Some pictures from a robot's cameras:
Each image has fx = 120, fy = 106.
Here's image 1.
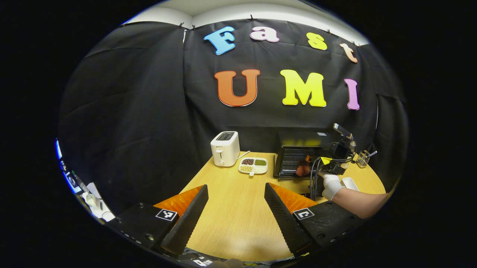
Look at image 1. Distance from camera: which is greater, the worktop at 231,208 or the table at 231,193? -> the table
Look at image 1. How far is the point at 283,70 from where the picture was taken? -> 64.0 centimeters
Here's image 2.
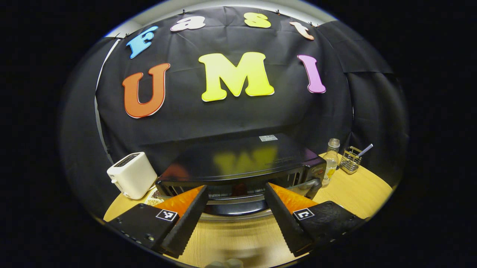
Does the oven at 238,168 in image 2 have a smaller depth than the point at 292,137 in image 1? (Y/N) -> Y
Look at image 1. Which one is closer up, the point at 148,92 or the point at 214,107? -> the point at 148,92
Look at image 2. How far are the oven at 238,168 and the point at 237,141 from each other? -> 14.1 centimeters
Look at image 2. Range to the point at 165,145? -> 47.9 centimeters
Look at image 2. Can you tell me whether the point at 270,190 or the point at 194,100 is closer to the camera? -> the point at 270,190
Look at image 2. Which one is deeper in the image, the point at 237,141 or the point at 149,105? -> the point at 149,105
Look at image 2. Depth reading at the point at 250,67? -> 46.8 centimeters
